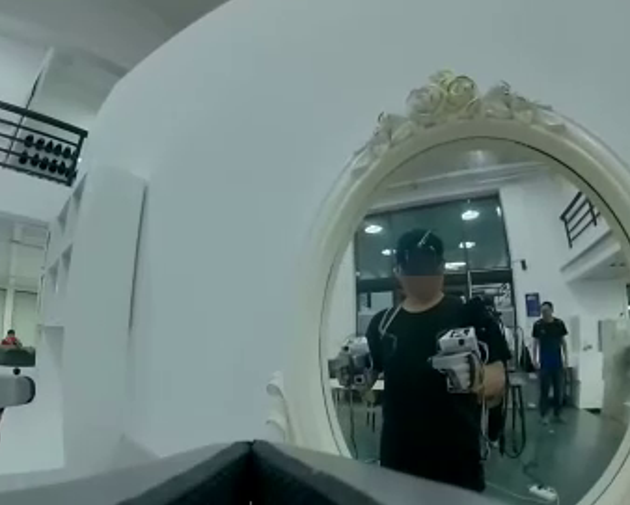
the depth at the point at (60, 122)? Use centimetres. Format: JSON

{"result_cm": 238.6}

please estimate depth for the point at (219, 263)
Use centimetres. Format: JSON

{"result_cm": 66.7}

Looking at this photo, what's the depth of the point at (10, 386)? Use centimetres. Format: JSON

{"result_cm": 12.0}

